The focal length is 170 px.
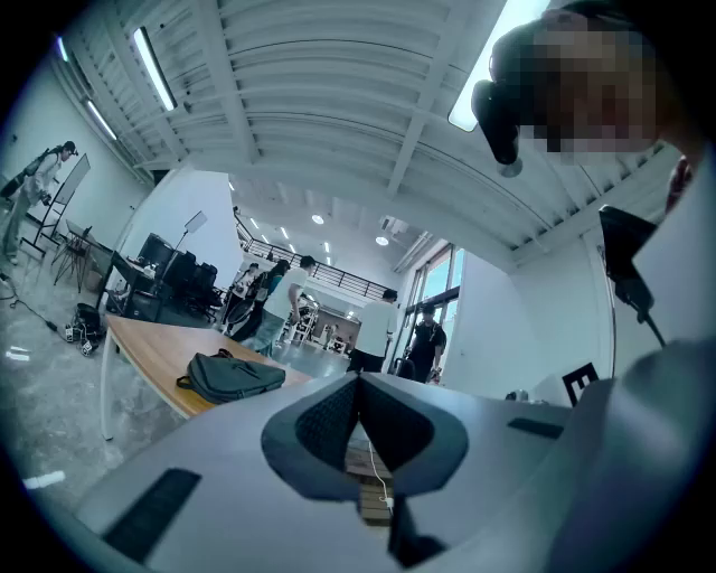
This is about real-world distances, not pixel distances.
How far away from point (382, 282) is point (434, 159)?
17.617 ft

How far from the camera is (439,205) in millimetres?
1859

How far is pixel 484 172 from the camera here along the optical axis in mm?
1241

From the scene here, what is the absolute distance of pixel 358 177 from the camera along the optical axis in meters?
1.890

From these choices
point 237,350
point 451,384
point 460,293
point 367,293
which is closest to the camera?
point 237,350

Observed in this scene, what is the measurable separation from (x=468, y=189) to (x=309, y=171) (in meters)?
1.910

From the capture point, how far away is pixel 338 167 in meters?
1.860

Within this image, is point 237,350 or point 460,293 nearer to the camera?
point 237,350

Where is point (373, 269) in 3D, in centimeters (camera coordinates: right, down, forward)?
(64.5, -78.8, 663.1)

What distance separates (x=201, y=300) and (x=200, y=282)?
42.4 centimetres

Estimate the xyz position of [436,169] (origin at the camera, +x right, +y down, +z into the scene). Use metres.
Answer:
(0.836, -1.252, 1.449)

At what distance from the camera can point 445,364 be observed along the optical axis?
2.778 m

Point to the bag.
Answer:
[232, 376]

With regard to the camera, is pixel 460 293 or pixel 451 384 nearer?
pixel 451 384

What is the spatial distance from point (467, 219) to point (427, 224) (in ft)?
1.865

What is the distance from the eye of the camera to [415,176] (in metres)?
1.614

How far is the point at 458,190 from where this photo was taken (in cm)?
157.1

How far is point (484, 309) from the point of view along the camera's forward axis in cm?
237.6
